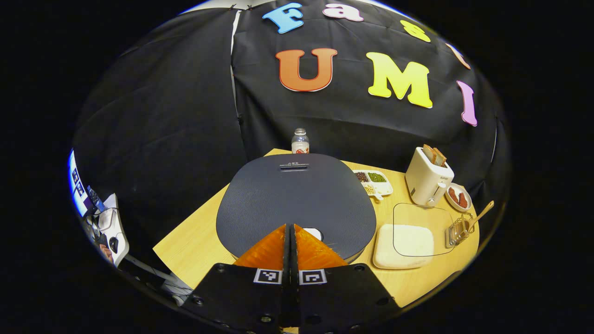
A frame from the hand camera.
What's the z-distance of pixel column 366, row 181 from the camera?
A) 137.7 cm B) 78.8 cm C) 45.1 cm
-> C
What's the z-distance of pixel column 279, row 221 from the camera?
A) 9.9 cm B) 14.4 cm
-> B
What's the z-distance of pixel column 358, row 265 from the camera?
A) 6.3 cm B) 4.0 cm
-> A
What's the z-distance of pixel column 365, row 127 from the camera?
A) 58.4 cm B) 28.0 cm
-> A
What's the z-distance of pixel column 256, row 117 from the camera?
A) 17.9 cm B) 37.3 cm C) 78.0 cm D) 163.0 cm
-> C
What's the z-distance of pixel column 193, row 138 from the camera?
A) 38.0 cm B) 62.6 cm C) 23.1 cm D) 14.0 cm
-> B
